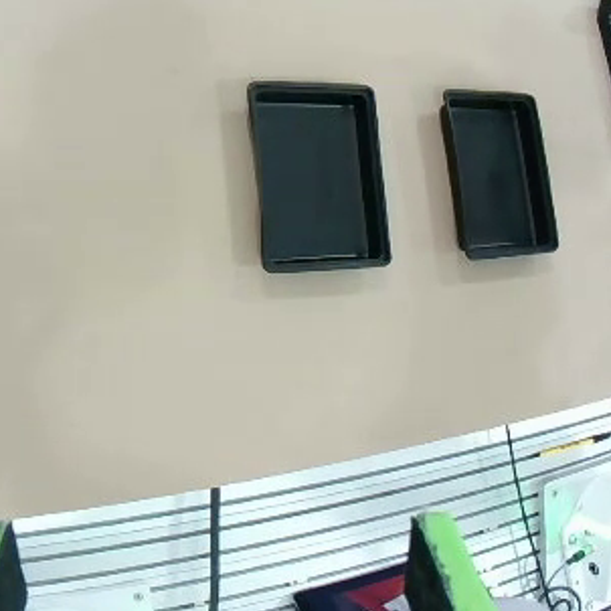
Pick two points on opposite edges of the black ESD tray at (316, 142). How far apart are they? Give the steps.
Physical size: about 18.7 cm
Edges: (311, 84), (327, 268)
Size in pixels = sqrt((327 - 311)^2 + (268 - 84)^2) = 185 px
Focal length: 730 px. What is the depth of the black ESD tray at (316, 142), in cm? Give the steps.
Depth = focal length * physical size / size in pixels = 730 * 18.7 / 185 = 73.8 cm
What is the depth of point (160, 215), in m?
0.69
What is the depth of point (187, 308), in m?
0.69
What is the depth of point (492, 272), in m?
0.80
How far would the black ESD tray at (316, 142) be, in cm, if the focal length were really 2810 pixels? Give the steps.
Depth = focal length * physical size / size in pixels = 2810 * 18.7 / 185 = 284.0 cm
